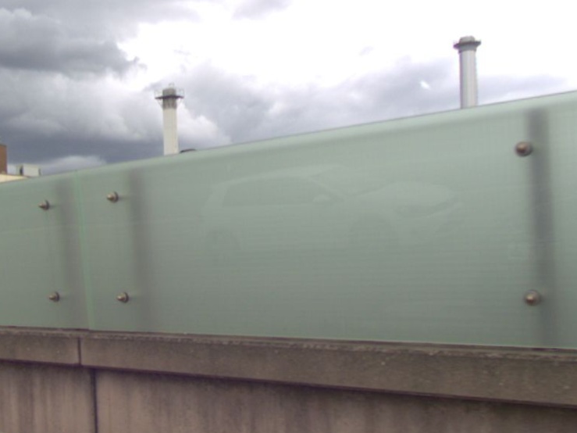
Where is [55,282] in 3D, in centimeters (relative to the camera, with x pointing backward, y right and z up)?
(-507, -157, -43)

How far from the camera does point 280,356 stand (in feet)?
12.9

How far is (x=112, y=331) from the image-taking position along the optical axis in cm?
463

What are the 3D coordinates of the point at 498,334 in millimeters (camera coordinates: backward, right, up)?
(-3590, 896, -506)

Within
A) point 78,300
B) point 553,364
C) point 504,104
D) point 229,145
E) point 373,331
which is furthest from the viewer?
point 78,300

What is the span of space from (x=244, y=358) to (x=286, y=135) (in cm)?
113

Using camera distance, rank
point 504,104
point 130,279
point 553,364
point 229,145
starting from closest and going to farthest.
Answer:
point 553,364 < point 504,104 < point 229,145 < point 130,279

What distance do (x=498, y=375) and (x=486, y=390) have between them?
0.26 ft

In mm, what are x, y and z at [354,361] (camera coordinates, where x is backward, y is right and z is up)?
(-3733, 300, -665)

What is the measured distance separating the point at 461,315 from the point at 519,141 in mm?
786

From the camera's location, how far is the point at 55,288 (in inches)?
199

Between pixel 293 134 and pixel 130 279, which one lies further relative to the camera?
pixel 130 279

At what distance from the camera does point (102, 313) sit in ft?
15.7

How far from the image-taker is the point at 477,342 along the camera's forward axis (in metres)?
3.56

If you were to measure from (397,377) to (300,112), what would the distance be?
1.37 meters

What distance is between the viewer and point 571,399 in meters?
3.28

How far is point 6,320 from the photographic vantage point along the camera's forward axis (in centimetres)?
534

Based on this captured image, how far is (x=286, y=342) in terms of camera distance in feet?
12.8

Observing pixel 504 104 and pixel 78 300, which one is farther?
pixel 78 300

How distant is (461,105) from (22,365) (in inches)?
132

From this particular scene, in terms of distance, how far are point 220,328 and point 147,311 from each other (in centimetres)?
55

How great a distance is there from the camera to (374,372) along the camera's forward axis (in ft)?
12.1
